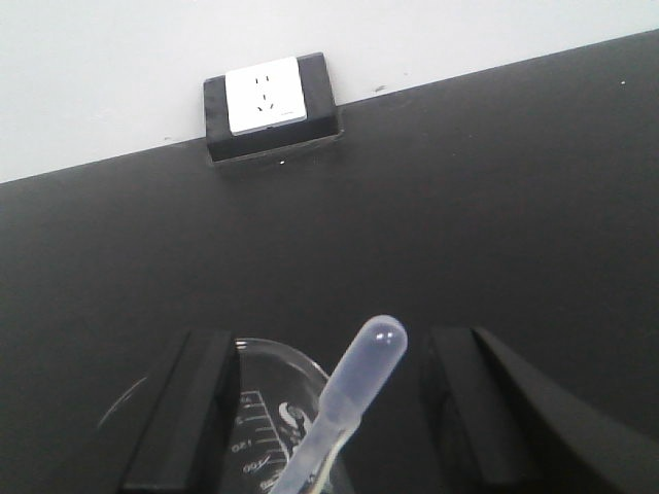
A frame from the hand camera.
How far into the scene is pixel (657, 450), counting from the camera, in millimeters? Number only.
68
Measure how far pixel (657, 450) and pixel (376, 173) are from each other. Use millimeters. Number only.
418
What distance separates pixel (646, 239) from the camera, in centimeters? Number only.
32.1
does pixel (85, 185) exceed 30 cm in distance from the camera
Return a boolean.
True
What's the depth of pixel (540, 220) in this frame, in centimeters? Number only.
36.1
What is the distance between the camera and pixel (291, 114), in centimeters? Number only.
56.5
